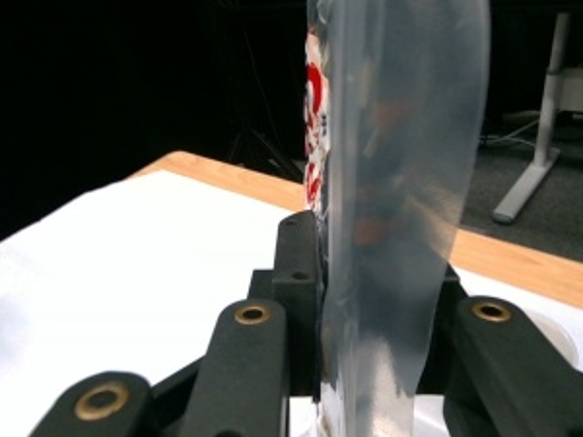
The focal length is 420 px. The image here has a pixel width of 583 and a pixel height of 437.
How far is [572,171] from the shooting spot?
60.81 inches

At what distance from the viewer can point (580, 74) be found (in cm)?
133.1

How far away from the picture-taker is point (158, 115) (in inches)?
58.63

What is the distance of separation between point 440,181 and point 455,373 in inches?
1.42

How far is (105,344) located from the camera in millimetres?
410

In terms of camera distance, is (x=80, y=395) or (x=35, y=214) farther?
(x=35, y=214)

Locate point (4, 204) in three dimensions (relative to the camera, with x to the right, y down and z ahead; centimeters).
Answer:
(-80.0, -3.8, 121.0)

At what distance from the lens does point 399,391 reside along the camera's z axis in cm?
7.6

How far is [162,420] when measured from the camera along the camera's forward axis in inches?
2.49

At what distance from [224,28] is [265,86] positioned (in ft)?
0.81

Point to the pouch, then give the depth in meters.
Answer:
(389, 177), 0.060 meters

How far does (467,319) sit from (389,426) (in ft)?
0.08

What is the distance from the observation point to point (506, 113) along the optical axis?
1.82 metres

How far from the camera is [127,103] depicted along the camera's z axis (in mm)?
1396

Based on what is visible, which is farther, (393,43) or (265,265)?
(265,265)

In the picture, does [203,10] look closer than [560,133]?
Yes

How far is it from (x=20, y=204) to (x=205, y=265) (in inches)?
40.37

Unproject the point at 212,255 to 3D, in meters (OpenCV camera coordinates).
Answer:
(-0.089, 0.042, 0.487)
